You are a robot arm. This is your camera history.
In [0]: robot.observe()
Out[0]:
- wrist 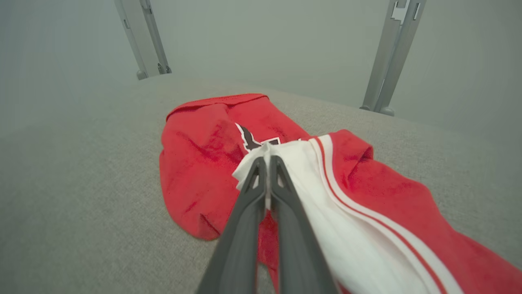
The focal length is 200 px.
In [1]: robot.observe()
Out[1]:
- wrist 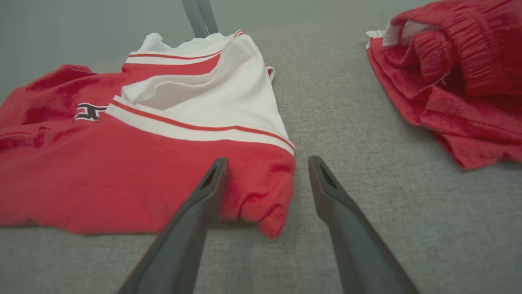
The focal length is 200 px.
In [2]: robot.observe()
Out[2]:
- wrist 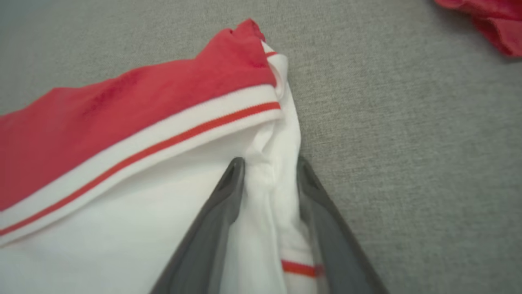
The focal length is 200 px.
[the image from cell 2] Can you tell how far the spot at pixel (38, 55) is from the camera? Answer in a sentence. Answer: The camera is 19.7 centimetres from the spot at pixel (38, 55).
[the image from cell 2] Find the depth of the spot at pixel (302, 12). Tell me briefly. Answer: Close to 12.9 centimetres.
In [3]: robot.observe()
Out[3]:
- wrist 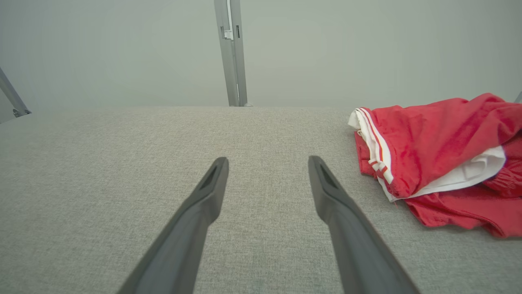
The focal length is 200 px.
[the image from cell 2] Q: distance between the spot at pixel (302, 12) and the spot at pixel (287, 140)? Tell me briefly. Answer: approx 9.0 centimetres
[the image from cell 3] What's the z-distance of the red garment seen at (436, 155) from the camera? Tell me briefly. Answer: Roughly 19.2 centimetres from the viewpoint.
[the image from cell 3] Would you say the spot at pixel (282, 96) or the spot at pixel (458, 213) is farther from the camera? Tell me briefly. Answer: Probably the spot at pixel (282, 96).
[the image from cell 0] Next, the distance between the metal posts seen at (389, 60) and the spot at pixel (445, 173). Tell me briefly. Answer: Around 40.5 centimetres, point to point.
